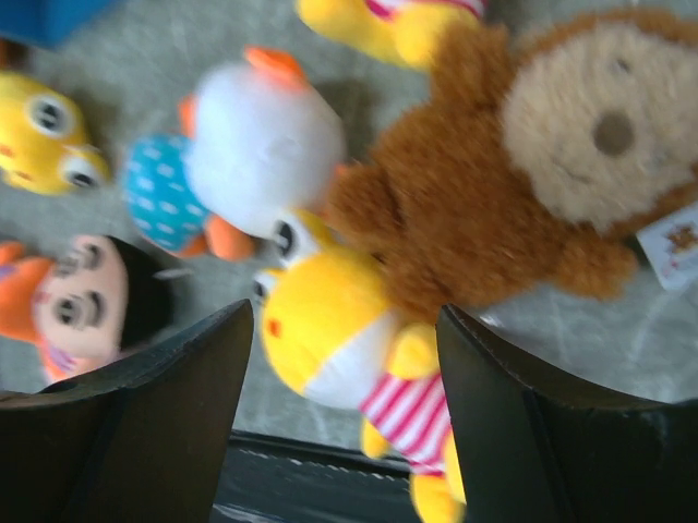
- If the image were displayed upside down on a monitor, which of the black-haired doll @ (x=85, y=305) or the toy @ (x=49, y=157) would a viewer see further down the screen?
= the toy
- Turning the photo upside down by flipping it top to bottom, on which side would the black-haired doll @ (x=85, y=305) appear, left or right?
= left
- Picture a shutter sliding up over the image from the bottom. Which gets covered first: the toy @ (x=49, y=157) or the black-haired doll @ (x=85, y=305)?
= the black-haired doll
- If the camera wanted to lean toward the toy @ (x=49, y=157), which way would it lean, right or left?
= left
